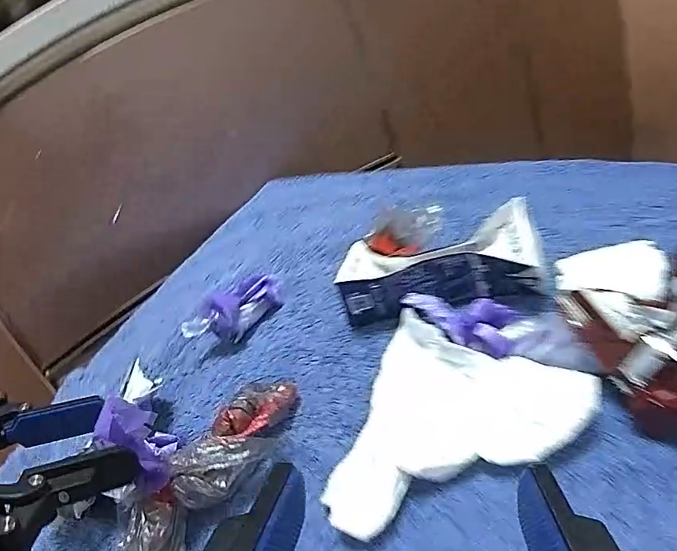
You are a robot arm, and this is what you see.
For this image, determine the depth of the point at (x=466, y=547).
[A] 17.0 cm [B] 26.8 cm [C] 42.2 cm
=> [A]
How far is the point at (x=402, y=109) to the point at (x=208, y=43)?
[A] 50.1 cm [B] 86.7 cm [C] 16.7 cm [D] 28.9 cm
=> [D]
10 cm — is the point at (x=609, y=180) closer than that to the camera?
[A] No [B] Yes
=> [A]
